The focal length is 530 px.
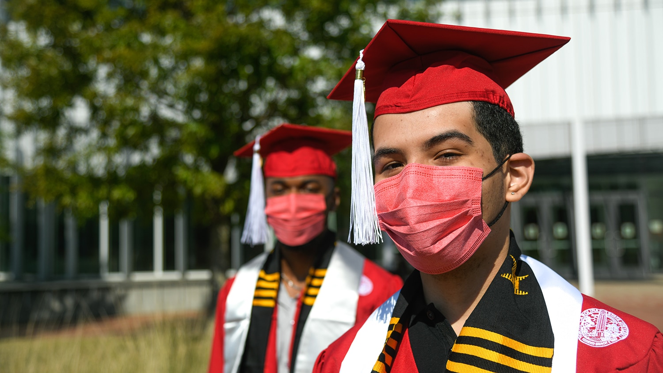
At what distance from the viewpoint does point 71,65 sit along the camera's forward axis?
22.0ft

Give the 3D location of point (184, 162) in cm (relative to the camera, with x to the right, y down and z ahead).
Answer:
(-189, -30, 674)

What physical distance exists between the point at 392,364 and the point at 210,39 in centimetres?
531

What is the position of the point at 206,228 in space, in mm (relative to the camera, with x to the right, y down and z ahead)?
(-3122, 1052, 13094)

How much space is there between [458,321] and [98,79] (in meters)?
6.75

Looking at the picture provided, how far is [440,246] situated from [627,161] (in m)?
15.8

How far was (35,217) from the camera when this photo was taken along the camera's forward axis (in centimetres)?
1225

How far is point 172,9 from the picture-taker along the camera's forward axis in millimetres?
7051

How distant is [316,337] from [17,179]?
439 inches

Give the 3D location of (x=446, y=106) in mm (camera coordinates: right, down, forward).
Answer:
(319, -223, 1464)

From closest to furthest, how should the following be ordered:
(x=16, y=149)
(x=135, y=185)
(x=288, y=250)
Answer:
1. (x=288, y=250)
2. (x=135, y=185)
3. (x=16, y=149)

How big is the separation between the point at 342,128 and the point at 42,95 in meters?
3.85

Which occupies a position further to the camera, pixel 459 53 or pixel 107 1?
pixel 107 1

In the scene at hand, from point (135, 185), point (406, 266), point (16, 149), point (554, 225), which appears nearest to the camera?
point (135, 185)

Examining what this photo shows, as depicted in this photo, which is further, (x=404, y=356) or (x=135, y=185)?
(x=135, y=185)

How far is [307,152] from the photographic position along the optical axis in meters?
3.21

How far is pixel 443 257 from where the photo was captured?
143cm

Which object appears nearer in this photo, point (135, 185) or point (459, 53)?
point (459, 53)

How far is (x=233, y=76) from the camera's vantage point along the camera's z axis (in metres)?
6.45

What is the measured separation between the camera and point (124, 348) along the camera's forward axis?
17.9 ft

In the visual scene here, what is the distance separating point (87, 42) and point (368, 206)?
5.97 meters

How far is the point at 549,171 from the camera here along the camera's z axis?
15102 millimetres

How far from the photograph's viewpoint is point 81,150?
732 centimetres
